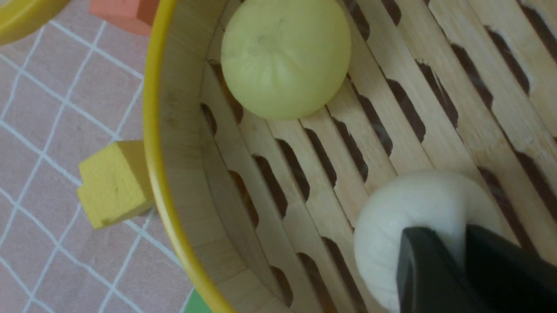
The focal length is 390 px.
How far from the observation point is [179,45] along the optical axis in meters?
0.179

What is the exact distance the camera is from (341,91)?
179mm

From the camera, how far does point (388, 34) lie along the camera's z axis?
0.560 feet

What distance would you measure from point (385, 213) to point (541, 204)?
75mm

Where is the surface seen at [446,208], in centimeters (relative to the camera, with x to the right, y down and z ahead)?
(4.4, 1.3, 10.9)

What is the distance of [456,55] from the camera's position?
0.163 meters

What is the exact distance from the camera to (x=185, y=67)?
0.606 feet

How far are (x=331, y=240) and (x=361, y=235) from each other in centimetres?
5.9

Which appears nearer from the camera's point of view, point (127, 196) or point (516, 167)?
point (516, 167)

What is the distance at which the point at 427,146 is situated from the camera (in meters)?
0.166

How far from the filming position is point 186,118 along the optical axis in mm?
188

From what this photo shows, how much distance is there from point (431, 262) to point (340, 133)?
9.7cm

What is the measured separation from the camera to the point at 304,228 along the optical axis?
0.181 metres

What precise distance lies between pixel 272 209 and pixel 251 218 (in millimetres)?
12

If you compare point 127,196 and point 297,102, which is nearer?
point 297,102

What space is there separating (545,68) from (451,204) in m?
0.081

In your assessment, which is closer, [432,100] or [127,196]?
[432,100]

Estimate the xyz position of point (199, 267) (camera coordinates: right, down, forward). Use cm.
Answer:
(-3.6, 4.3, 16.2)

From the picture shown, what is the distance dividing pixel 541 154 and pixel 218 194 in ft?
0.451

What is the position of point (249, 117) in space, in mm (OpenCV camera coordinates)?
(-18, -23, 193)

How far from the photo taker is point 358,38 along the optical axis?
0.176m
